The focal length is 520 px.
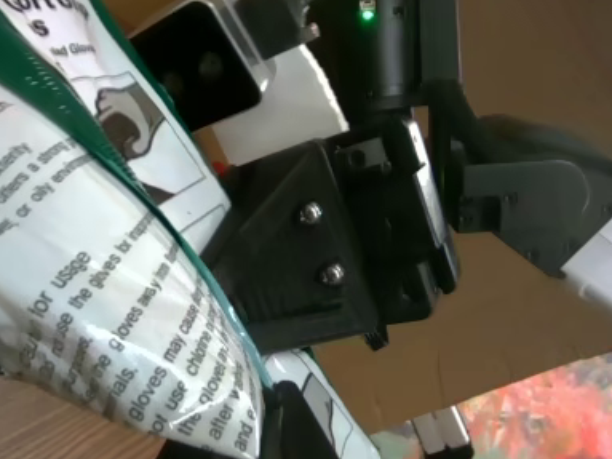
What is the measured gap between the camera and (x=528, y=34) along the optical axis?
32.31 inches

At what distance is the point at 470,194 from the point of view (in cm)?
24.0

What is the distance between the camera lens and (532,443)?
7.890 feet

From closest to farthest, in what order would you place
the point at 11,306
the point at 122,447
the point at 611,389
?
the point at 11,306 < the point at 122,447 < the point at 611,389

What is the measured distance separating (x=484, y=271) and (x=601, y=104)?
30.3 centimetres

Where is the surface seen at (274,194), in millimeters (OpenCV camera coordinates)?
(-10, -10, 150)

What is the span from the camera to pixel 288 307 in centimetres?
15.5

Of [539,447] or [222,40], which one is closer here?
[222,40]

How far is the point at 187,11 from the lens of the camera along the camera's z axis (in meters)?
0.16

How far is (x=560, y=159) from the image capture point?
24.2cm

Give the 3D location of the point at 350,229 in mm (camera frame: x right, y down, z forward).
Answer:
(14, 0, 169)

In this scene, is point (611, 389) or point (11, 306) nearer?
point (11, 306)

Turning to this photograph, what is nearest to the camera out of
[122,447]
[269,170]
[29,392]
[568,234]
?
[269,170]

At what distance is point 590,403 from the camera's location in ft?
7.77

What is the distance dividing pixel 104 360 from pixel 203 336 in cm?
1.5

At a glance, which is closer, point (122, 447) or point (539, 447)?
point (122, 447)

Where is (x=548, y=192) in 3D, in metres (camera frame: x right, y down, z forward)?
(0.107, -0.016, 0.242)

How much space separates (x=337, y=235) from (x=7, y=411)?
0.27 m

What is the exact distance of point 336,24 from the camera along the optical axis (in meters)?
0.23

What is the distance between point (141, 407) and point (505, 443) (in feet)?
8.74

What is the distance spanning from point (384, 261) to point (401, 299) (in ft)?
0.05

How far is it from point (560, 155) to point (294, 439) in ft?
0.71

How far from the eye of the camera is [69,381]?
0.233 ft
